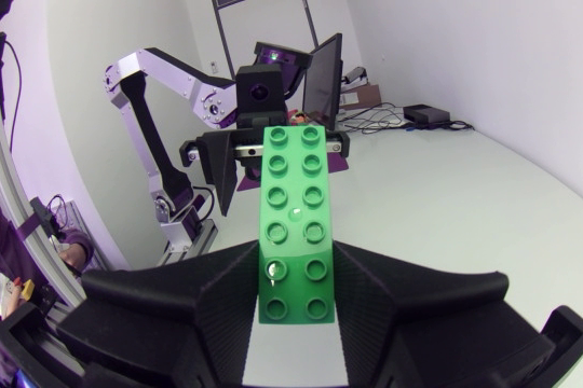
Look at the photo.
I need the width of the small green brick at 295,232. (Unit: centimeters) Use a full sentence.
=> A gripper closing on the small green brick at 295,232 needs an opening of about 3.1 cm.
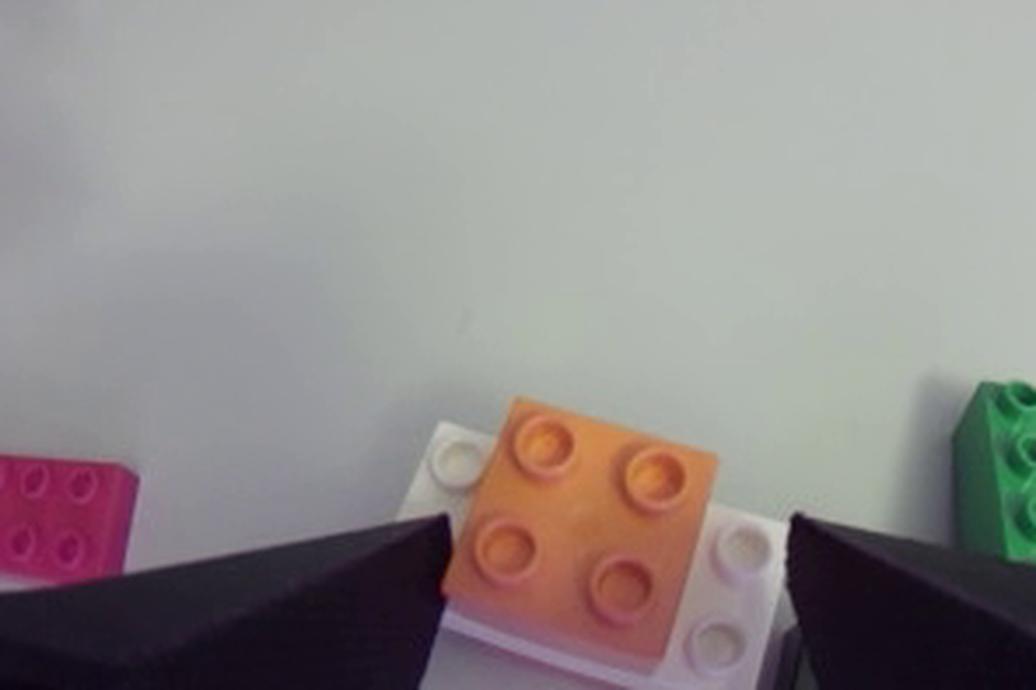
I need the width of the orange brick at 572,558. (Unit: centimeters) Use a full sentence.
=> A gripper closing on the orange brick at 572,558 needs an opening of about 3.0 cm.
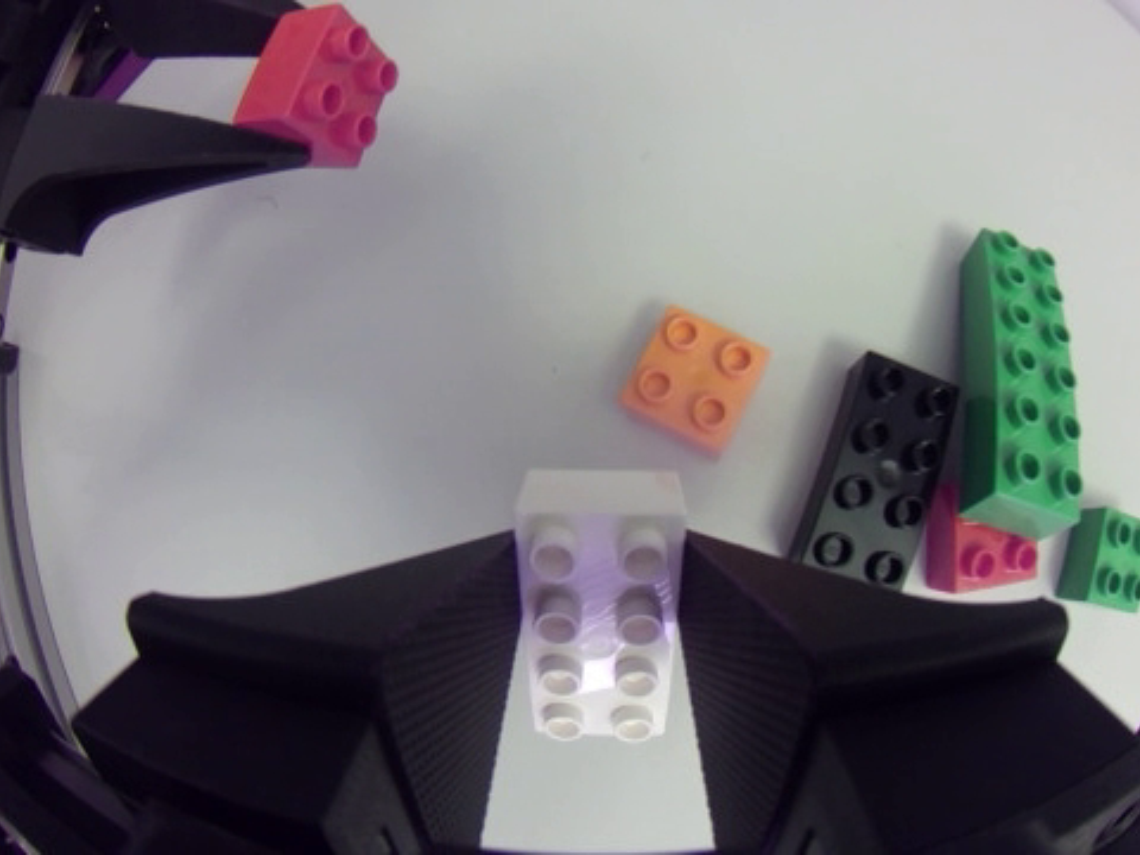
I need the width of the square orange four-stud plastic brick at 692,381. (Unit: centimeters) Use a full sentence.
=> A gripper closing on the square orange four-stud plastic brick at 692,381 needs an opening of about 3.0 cm.
